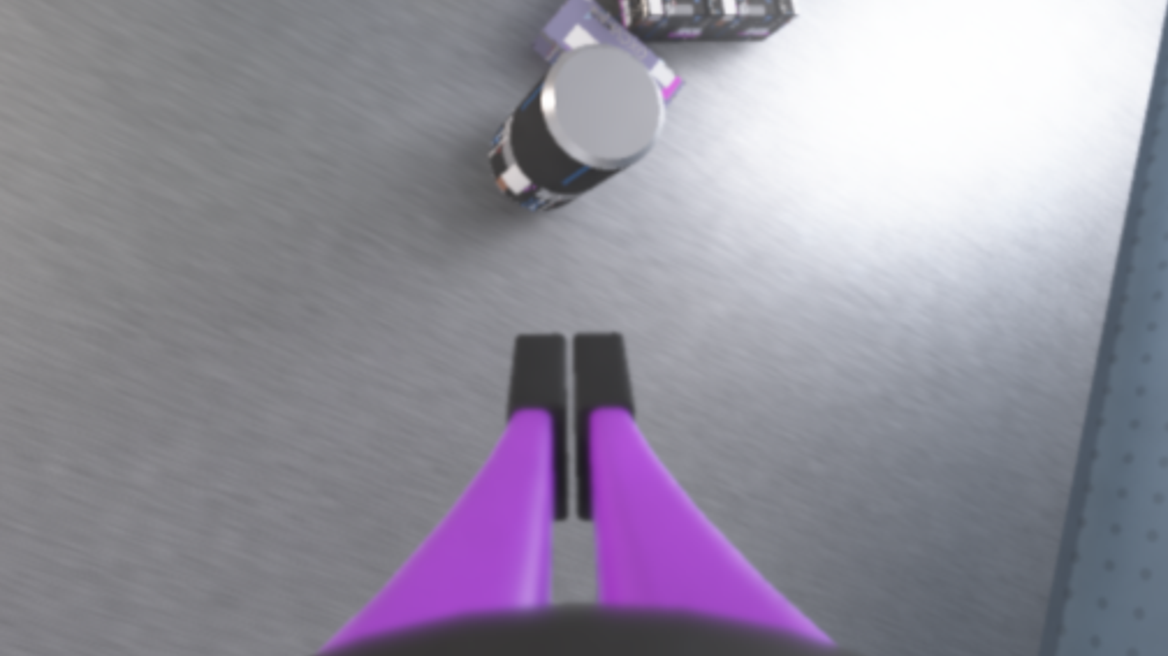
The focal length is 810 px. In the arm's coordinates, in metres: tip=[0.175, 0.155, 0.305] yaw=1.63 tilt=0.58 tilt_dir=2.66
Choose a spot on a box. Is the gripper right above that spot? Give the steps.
Box: pixel (599, 28)
Going straight down, the gripper lands at: (370, 374)
Gap right in the image ≈ 0.136 m
Gap up in the image ≈ 0.217 m
Image right, in the arm's axes = (cos(yaw), sin(yaw)) = (cos(1.63), sin(1.63)) = (-0.059, 0.998)
Image up, in the arm's axes = (-sin(yaw), cos(yaw)) = (-0.998, -0.059)
Move = gap right · image right + gap up · image up = 0.136 · (-0.059, 0.998) + 0.217 · (-0.998, -0.059) = (-0.225, 0.123) m
Target = tip + move = (0.175, 0.155) + (-0.225, 0.123) = (-0.050, 0.278) m
Distance to move = √((-0.225)² + 0.123²) = 0.256 m
Lined up (within 0.02 m)? 0.256 ≥ 0.02, so no
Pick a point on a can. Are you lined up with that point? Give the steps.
Can: pixel (578, 128)
Going straight down, the gripper lands at: (370, 374)
Gap right in the image ≈ 0.086 m
Gap up in the image ≈ 0.119 m
Image right, in the arm's axes = (cos(yaw), sin(yaw)) = (cos(1.63), sin(1.63)) = (-0.059, 0.998)
Image up, in the arm's axes = (-sin(yaw), cos(yaw)) = (-0.998, -0.059)
Move = gap right · image right + gap up · image up = 0.086 · (-0.059, 0.998) + 0.119 · (-0.998, -0.059) = (-0.124, 0.079) m
Target = tip + move = (0.175, 0.155) + (-0.124, 0.079) = (0.051, 0.234) m
Distance to move = √((-0.124)² + 0.079²) = 0.147 m
Lined up (within 0.02 m)? 0.147 ≥ 0.02, so no
